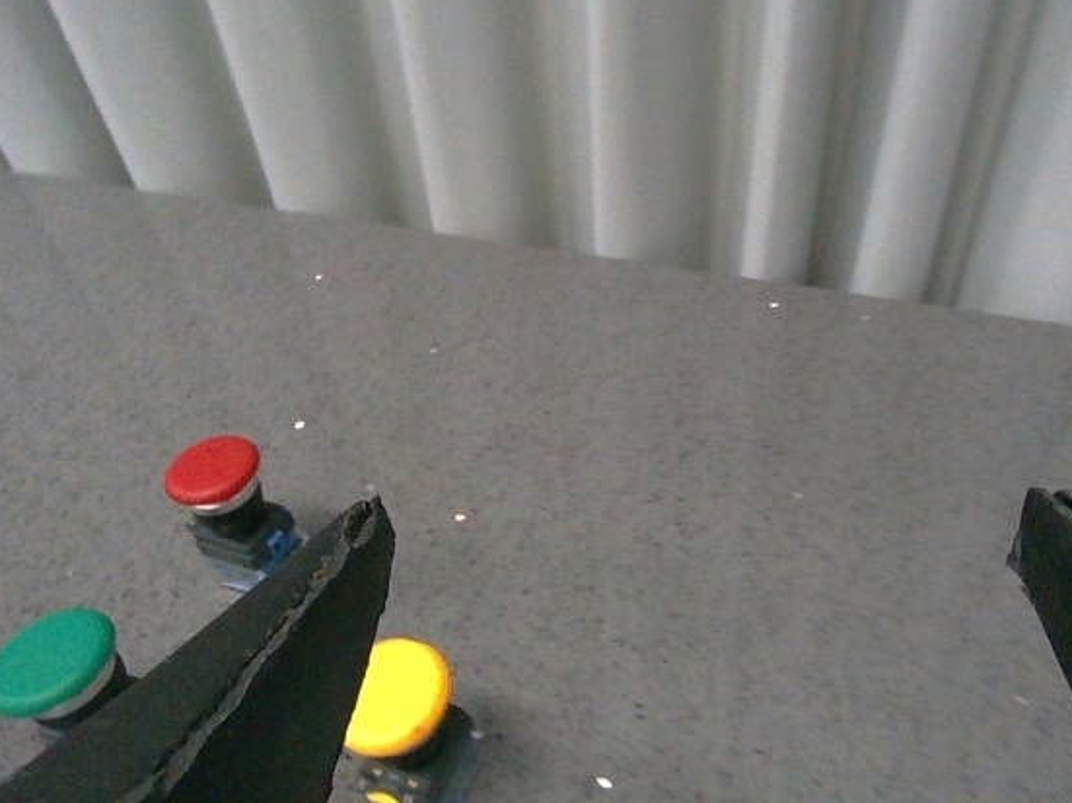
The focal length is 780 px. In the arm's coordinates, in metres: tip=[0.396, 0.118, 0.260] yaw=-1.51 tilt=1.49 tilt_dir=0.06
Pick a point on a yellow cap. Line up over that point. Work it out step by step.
Yellow cap: at (407, 687)
Spot straight below the gripper: below the image
Error right in the image ~ -0.082 m
Error up in the image ~ 0.071 m
Image right, in the arm's axes = (cos(yaw), sin(yaw)) = (cos(-1.51), sin(-1.51)) = (0.061, -0.998)
Image up, in the arm's axes = (-sin(yaw), cos(yaw)) = (0.998, 0.061)
Move = error right * image right + error up * image up = -0.082 * (0.061, -0.998) + 0.071 * (0.998, 0.061) = (0.066, 0.086) m
Goal = tip + move = (0.396, 0.118) + (0.066, 0.086) = (0.462, 0.204) m
Length of the move = sqrt(0.066**2 + 0.086**2) = 0.108 m
Lined up already (within 0.02 m)? 0.108 >= 0.02, so no
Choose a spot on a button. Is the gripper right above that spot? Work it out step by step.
Button: at (47, 665)
Spot straight below the gripper: below the image
Error right in the image ~ -0.205 m
Error up in the image ~ 0.080 m
Image right, in the arm's axes = (cos(yaw), sin(yaw)) = (cos(-1.51), sin(-1.51)) = (0.061, -0.998)
Image up, in the arm's axes = (-sin(yaw), cos(yaw)) = (0.998, 0.061)
Move = error right * image right + error up * image up = -0.205 * (0.061, -0.998) + 0.080 * (0.998, 0.061) = (0.067, 0.209) m
Goal = tip + move = (0.396, 0.118) + (0.067, 0.209) = (0.463, 0.327) m
Length of the move = sqrt(0.067**2 + 0.209**2) = 0.219 m
Lined up (within 0.02 m)? 0.219 >= 0.02, so no
